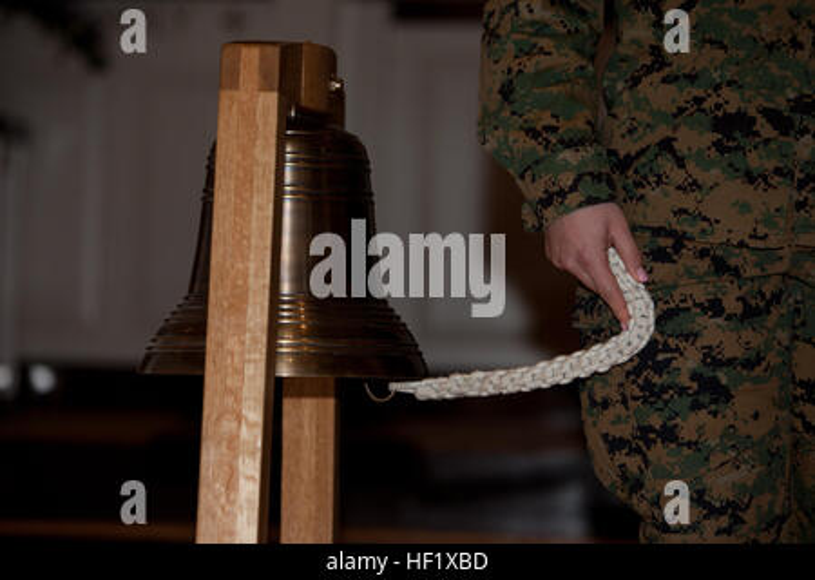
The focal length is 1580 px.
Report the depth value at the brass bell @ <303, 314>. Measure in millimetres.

1366 millimetres

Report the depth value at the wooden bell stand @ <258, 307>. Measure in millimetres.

1244 millimetres

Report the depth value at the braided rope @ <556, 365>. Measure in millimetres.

1358 millimetres

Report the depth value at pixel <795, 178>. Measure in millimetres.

1388 millimetres

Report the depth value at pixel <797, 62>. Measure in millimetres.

1385 millimetres

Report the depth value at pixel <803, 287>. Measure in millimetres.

1384 millimetres

